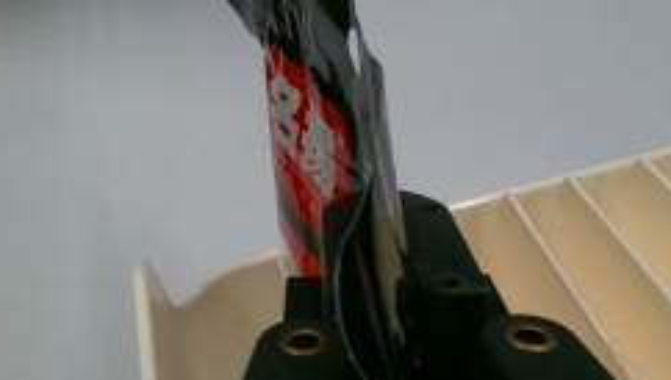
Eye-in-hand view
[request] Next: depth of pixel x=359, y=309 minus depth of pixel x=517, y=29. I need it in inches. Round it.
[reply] -12 inches
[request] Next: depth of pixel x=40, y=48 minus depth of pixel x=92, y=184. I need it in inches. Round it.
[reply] 3 inches
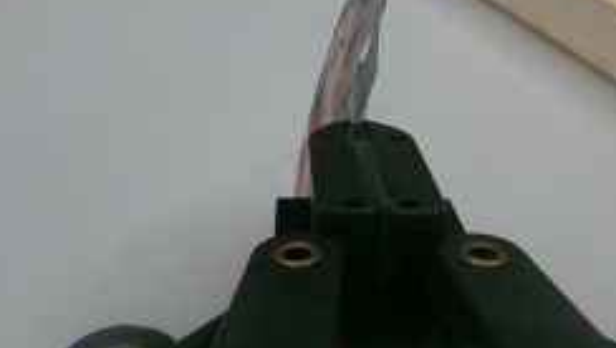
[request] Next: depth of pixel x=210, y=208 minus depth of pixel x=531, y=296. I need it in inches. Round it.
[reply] 8 inches
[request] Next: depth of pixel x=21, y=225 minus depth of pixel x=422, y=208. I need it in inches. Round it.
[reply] 7 inches
